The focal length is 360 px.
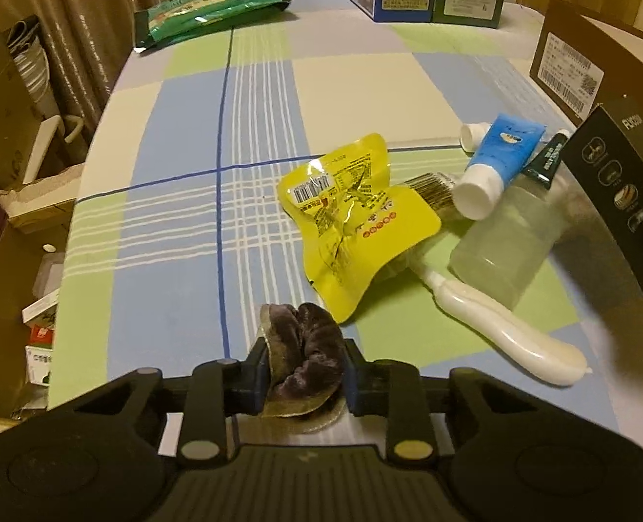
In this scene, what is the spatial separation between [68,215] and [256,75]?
1.186 ft

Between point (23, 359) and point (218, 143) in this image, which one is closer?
point (218, 143)

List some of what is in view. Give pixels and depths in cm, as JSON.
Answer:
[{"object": "purple scrunchie", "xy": [308, 357], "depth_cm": 13.8}, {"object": "checked tablecloth", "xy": [193, 220], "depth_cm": 23.6}]

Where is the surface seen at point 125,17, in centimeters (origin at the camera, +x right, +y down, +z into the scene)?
(-74.5, -94.1, 101.2)

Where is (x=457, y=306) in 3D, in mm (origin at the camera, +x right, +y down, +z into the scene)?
(75, 25, 189)

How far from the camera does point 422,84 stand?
33.2 centimetres

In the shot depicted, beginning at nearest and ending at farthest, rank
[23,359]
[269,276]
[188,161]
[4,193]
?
[269,276], [188,161], [23,359], [4,193]

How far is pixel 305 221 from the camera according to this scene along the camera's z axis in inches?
8.92

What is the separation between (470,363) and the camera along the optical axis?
0.180 metres

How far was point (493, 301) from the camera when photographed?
0.609 feet

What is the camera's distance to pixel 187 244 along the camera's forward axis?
8.85 inches

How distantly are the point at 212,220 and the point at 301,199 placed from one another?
0.062 metres

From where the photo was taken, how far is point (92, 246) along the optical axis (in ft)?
0.733

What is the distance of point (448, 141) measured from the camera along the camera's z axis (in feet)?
0.930

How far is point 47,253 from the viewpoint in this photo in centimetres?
51.0

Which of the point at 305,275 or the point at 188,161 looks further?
the point at 188,161

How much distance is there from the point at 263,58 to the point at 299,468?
0.407 m

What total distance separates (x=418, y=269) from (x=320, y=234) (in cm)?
6.1
